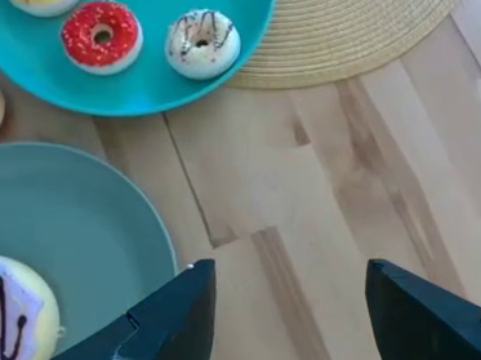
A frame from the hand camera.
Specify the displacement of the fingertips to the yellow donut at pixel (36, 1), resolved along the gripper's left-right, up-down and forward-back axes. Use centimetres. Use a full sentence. The end effector reaches the yellow donut at pixel (36, 1) with its fingertips after moving 15.7 cm to the left, 8.9 cm up and 20.7 cm forward.
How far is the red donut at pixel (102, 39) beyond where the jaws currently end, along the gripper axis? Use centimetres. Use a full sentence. Depth-wise, along the approach, the red donut at pixel (102, 39) lies in front of the fingers by 20.4 cm.
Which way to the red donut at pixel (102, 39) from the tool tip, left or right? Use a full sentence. Aligning the TCP with the red donut at pixel (102, 39) requires a shift to the left.
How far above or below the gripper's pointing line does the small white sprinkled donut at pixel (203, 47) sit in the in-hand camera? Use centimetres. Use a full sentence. In the gripper frame, the vertical correction needed to align with the small white sprinkled donut at pixel (203, 47) is 6.1 cm up.
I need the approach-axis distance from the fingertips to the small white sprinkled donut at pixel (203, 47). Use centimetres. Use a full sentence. Measured along the approach axis, the fingertips are short of the small white sprinkled donut at pixel (203, 47) by 19.1 cm.
